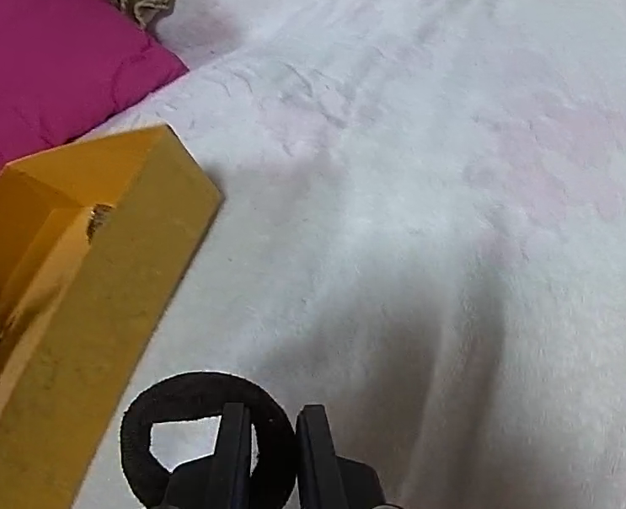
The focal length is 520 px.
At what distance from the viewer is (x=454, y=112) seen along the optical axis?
0.296 meters

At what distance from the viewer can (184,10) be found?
59.9 cm

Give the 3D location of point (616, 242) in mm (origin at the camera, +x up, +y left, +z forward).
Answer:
(7, -133, 199)

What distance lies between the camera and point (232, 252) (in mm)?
287

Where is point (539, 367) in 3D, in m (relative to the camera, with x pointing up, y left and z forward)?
(-0.042, -0.087, 0.180)

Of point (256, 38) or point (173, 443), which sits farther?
point (256, 38)

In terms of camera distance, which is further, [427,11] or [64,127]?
[64,127]

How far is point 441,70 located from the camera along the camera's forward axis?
13.17 inches

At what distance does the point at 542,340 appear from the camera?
7.37 inches

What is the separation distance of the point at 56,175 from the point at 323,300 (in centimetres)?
24.6

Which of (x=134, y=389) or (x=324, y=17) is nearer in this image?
(x=134, y=389)

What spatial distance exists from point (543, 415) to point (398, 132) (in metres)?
0.189

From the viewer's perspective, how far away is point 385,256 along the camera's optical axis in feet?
0.810

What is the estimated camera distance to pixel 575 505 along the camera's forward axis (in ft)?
0.466

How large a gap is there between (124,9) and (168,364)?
1.652 ft

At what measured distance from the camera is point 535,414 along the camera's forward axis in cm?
17.0

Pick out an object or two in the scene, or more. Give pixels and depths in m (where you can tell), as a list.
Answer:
- pink-white bedspread (553,195): 0.227 m
- box (123,238): 0.244 m
- black hair tie (274,452)

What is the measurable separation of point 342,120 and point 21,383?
246 mm
